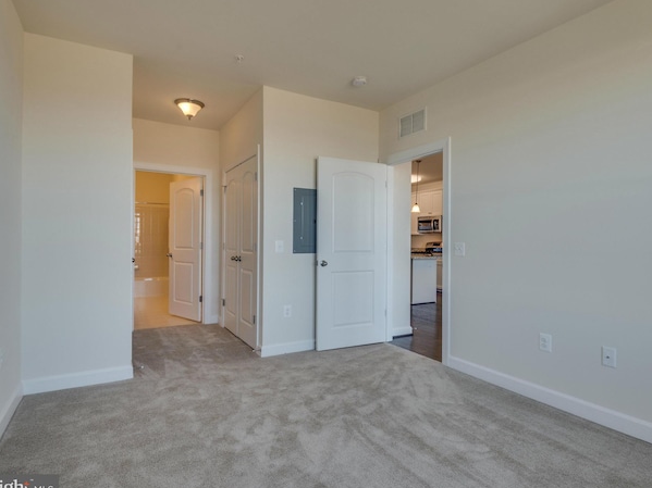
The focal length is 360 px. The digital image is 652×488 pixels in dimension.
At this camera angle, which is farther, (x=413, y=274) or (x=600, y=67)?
(x=413, y=274)

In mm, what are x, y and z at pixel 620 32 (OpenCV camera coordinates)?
(1829, -1317, 2248)

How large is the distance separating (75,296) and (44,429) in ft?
3.25

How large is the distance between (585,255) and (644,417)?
991mm

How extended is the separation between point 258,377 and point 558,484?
2.11 metres

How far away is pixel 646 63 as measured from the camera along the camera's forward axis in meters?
2.15

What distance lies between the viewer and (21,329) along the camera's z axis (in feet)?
8.54

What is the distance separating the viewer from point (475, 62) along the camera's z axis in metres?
3.07

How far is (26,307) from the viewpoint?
8.64ft

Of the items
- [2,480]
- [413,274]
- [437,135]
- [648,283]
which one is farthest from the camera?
[413,274]

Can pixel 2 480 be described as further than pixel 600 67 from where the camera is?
No

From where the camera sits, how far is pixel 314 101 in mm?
3882

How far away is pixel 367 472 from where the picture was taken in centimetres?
179

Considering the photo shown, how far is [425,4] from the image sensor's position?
2323 millimetres

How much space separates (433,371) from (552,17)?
283 cm

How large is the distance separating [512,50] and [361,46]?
1179mm

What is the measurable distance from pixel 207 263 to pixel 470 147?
11.7ft

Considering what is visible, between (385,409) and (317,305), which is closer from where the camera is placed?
(385,409)

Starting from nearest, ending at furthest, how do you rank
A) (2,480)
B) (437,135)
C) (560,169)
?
1. (2,480)
2. (560,169)
3. (437,135)

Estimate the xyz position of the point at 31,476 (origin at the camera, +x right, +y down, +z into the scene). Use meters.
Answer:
(-1.40, 1.11, 1.71)

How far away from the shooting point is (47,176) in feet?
8.82

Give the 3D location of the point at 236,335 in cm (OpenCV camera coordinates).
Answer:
(-106, 109, 430)

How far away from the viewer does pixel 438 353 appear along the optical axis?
12.2ft
